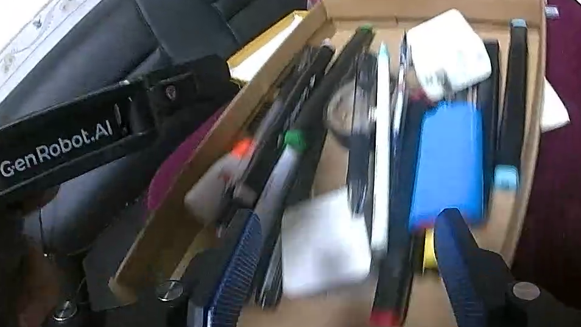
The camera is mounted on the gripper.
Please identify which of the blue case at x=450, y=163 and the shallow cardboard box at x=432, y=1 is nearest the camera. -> the blue case
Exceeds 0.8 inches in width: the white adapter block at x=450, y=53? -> yes
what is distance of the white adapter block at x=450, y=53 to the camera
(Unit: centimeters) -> roughly 22.1 centimeters
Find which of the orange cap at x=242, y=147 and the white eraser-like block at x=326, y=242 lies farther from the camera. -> the orange cap
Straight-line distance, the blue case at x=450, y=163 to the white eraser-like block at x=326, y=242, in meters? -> roughly 0.071 meters
